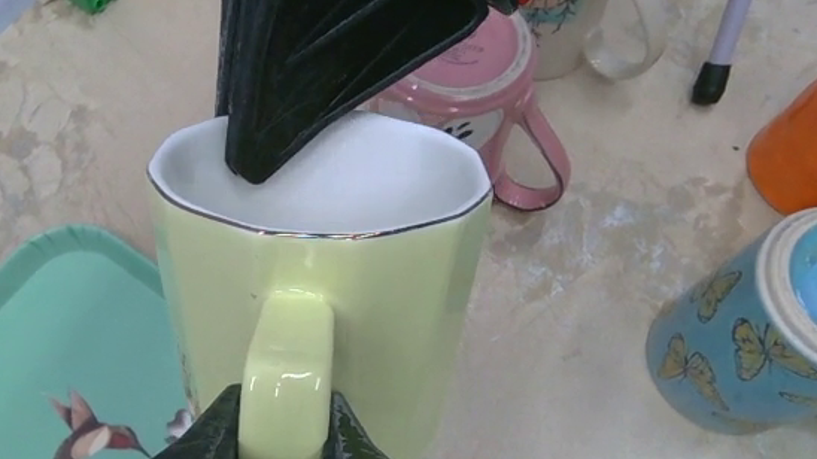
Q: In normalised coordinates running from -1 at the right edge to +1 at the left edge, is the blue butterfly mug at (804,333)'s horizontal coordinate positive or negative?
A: negative
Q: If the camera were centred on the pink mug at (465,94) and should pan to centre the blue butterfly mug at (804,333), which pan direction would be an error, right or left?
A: left
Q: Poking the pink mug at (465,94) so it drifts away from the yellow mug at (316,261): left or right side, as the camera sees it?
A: left
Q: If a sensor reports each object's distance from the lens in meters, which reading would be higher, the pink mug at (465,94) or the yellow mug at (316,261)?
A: the pink mug
